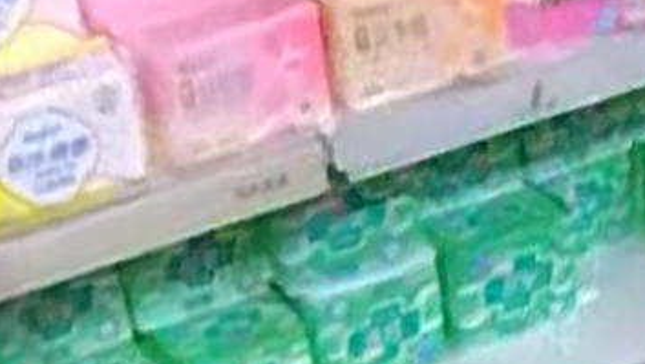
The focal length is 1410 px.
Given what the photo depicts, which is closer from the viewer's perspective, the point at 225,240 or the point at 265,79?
the point at 265,79

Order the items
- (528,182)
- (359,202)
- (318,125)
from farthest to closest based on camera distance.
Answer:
(528,182) > (359,202) > (318,125)

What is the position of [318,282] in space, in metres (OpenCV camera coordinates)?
(-0.003, 0.093, 1.314)

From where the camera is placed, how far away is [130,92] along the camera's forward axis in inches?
40.62

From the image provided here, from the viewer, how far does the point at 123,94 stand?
1.03 metres

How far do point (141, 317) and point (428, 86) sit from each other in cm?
34.9

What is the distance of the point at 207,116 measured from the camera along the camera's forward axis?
105.1cm

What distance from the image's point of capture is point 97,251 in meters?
1.02

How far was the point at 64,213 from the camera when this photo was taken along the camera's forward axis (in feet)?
3.30

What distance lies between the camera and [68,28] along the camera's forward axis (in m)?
1.04

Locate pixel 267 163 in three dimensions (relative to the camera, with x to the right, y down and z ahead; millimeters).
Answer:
(-41, -14, 1059)

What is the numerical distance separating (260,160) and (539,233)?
436 mm

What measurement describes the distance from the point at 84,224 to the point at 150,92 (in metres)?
0.11

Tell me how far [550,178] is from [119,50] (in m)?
0.57

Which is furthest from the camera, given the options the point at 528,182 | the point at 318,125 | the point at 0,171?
the point at 528,182

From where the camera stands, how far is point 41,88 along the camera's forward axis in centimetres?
99.6

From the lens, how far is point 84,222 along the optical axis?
3.318 feet

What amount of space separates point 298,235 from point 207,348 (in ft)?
0.43

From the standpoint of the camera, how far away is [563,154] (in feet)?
4.72

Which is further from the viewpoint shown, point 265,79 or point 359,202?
point 359,202

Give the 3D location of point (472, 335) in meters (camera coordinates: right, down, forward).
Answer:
(0.148, 0.152, 1.399)

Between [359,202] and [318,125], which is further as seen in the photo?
[359,202]

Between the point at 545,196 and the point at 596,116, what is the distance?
9.7 centimetres
